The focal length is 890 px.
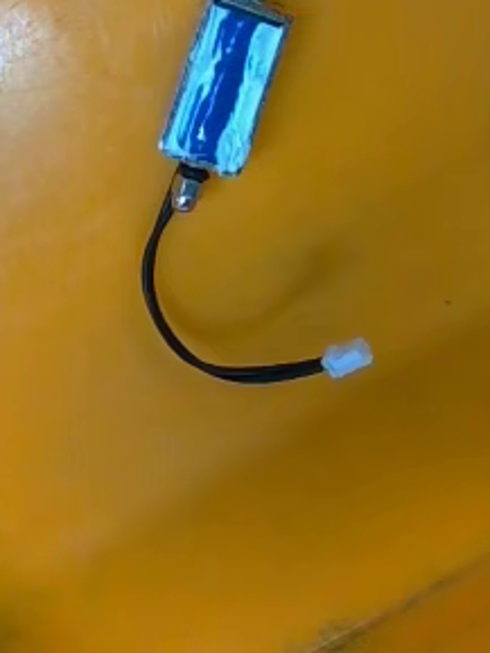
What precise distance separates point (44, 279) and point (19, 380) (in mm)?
24

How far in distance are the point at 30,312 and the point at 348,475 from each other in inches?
3.10

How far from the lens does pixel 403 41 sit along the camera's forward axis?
16.8 centimetres

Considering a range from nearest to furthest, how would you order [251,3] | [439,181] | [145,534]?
1. [251,3]
2. [439,181]
3. [145,534]

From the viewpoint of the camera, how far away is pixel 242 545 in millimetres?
207

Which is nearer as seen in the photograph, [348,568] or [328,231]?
[328,231]

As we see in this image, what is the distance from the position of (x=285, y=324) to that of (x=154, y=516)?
2.13 inches

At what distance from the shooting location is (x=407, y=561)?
0.211m

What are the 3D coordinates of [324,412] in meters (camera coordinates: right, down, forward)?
(0.017, 0.018, 0.196)

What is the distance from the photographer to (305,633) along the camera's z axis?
0.711 ft

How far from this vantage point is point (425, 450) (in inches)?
7.90

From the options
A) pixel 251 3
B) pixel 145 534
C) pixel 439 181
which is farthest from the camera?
pixel 145 534

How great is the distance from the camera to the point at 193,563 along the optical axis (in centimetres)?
20.8

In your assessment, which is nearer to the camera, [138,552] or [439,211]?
[439,211]

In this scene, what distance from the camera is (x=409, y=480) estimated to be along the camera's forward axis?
0.203 m

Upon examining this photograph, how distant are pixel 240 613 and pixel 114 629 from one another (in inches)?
1.19

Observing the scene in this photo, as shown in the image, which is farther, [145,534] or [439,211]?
[145,534]

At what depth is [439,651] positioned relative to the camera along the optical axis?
20.1cm

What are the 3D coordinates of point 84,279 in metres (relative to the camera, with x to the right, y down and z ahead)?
(-0.033, -0.010, 0.181)

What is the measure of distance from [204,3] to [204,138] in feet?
0.089

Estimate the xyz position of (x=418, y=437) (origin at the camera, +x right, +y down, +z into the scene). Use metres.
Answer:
(0.038, 0.024, 0.199)

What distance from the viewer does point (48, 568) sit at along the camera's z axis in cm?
20.7

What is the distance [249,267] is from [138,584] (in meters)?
0.081
